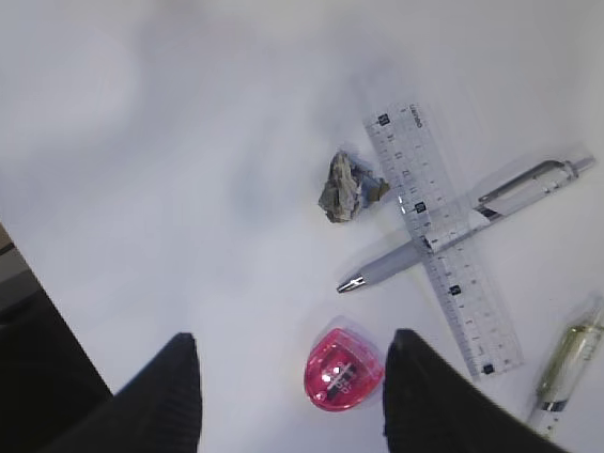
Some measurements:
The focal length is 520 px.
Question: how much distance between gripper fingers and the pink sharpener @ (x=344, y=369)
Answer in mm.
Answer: 172 millimetres

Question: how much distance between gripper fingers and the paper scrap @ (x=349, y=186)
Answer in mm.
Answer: 169 millimetres

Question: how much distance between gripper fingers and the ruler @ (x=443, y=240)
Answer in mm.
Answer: 183 millimetres

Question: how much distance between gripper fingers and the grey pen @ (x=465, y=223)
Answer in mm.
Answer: 188 millimetres

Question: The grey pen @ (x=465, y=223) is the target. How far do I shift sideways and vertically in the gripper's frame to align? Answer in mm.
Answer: right: 97 millimetres, down: 37 millimetres

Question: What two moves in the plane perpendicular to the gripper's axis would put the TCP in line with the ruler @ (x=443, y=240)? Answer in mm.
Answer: right: 85 millimetres, down: 46 millimetres

